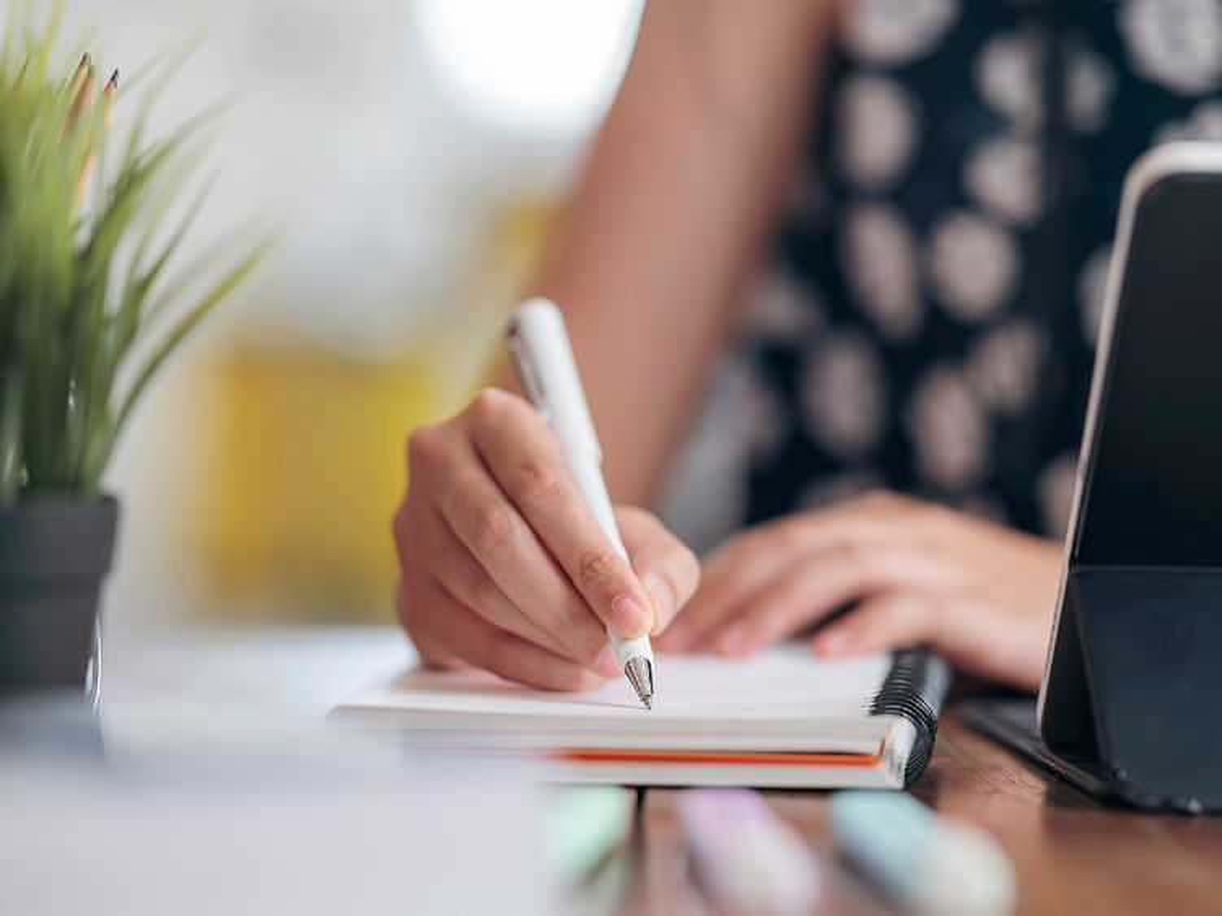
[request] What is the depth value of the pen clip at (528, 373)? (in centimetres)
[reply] 61.1 centimetres
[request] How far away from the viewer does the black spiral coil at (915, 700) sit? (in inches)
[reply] 20.8 inches
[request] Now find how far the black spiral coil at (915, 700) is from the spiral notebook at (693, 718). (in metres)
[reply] 0.067 metres
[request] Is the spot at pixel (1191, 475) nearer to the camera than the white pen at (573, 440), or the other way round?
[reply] The spot at pixel (1191, 475)
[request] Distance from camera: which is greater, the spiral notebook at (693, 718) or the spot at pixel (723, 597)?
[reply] The spot at pixel (723, 597)
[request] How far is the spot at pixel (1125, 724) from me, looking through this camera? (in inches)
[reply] 19.4 inches
